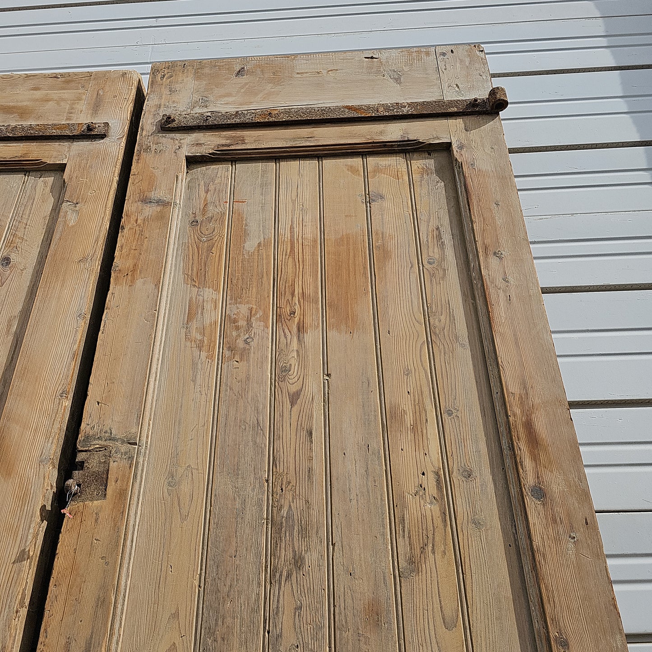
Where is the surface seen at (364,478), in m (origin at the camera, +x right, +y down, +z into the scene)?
(0.08, 0.31, 1.11)

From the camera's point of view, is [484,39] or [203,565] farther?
[484,39]

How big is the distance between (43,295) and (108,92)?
25.8 inches

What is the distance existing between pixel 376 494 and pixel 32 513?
0.67 meters

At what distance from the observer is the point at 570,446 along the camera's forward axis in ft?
3.57

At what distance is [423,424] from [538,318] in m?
0.35

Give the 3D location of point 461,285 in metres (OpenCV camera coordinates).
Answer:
(0.32, -0.10, 1.30)

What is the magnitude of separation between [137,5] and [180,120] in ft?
3.47

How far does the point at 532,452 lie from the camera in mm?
1079

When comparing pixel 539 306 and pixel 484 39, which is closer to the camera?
pixel 539 306

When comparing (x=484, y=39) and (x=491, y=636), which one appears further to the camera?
(x=484, y=39)

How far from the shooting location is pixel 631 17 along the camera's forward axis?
2.02 metres

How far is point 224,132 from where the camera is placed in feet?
4.85

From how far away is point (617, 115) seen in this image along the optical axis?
1.85 m

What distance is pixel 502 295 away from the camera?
1.24 metres

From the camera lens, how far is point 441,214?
1.38 meters

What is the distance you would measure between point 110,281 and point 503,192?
98 centimetres

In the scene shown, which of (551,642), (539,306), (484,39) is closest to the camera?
(551,642)

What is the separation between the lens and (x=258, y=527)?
1076 millimetres

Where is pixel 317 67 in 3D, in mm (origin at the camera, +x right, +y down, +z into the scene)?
(-23, -736, 1563)

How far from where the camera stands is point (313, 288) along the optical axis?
4.29ft

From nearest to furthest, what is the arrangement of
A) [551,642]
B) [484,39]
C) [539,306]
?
[551,642]
[539,306]
[484,39]

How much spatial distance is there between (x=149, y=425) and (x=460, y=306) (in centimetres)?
74
